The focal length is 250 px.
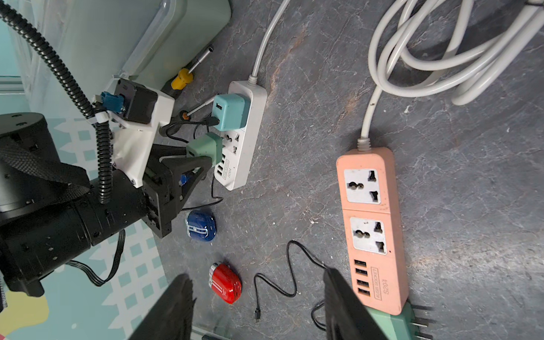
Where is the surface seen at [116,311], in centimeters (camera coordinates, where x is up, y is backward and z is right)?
(-37.2, -69.9, -44.2)

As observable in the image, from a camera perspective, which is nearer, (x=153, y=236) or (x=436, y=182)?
(x=436, y=182)

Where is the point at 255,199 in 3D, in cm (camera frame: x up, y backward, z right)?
(-4.5, -41.6, -2.9)

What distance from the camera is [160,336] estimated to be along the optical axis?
6.9cm

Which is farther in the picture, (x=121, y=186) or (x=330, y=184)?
(x=330, y=184)

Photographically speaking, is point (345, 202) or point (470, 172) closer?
point (470, 172)

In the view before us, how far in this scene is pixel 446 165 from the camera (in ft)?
0.80

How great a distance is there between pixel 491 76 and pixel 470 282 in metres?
0.18

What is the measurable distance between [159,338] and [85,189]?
0.21m

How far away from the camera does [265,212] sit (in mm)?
406

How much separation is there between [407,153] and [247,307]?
0.40m

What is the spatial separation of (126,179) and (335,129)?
24.1 cm

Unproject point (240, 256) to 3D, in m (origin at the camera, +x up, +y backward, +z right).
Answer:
(-0.150, -0.476, -0.061)

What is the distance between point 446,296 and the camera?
269 millimetres

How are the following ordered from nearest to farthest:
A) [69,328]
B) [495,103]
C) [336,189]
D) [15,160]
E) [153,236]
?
1. [15,160]
2. [495,103]
3. [336,189]
4. [69,328]
5. [153,236]

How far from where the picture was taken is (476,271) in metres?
0.25

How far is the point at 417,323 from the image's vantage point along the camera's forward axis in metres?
0.29

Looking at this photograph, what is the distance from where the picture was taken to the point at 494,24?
0.20 meters

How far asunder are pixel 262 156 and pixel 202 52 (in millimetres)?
207

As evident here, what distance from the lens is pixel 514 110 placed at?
20.5cm

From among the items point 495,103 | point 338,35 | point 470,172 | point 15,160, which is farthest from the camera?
point 338,35

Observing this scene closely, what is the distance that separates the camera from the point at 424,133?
246 millimetres

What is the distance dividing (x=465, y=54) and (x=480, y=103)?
0.05m
